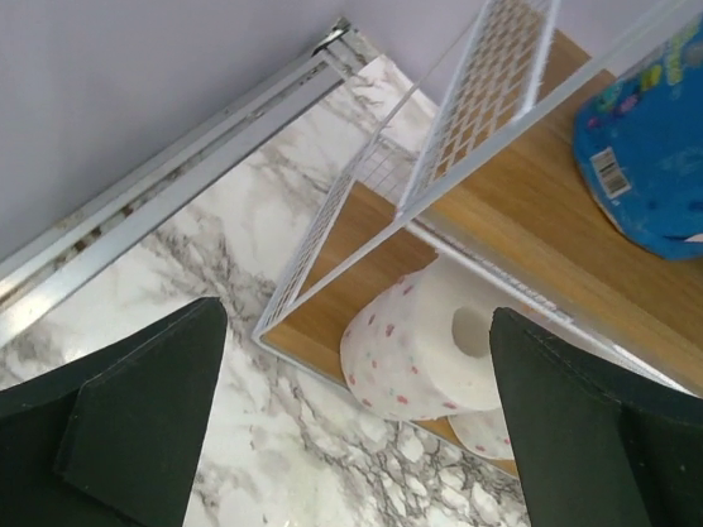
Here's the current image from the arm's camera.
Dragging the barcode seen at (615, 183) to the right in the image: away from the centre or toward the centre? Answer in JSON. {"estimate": "away from the centre"}
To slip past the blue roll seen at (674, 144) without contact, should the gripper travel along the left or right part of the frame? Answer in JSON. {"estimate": "left"}
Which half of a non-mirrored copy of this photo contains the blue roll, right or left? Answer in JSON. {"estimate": "right"}
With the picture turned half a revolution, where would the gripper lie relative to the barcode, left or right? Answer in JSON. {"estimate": "right"}
